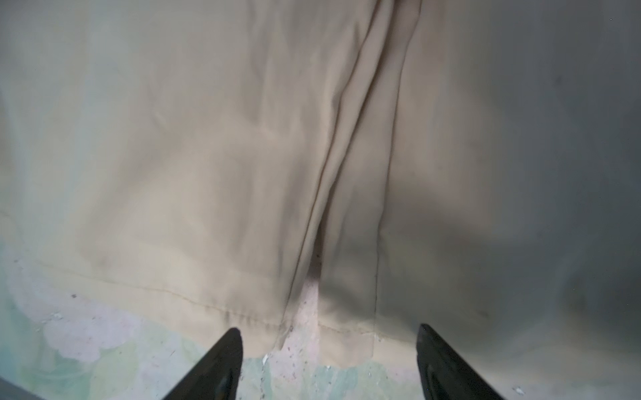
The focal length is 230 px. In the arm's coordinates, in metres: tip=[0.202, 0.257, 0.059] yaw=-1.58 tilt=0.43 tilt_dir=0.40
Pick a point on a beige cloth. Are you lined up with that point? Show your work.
Beige cloth: pixel (435, 128)
Spot straight below the gripper: (333, 293)
Error right in the image: about 0.051 m
Error up in the image: about 0.084 m
Image right, in the arm's axes = (cos(yaw), sin(yaw)) = (cos(-1.58), sin(-1.58)) = (-0.009, -1.000)
Image up, in the arm's axes = (-sin(yaw), cos(yaw)) = (1.000, -0.009)
Move = error right * image right + error up * image up = 0.051 * (-0.009, -1.000) + 0.084 * (1.000, -0.009) = (0.084, -0.052) m
Goal = tip + move = (0.202, 0.257) + (0.084, -0.052) = (0.286, 0.205) m
Length of the move = sqrt(0.084^2 + (-0.052)^2) = 0.099 m
Lined up (within 0.02 m)? 0.099 >= 0.02, so no
